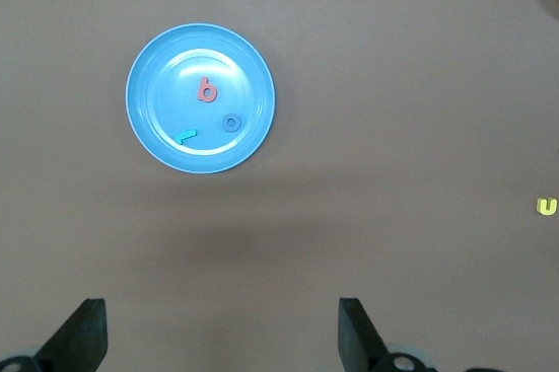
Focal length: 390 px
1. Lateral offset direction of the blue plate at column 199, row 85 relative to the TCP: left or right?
Left.
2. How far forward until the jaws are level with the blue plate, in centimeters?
38.2 centimeters.
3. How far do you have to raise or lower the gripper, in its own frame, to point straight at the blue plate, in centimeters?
Up: 12.8 centimeters.
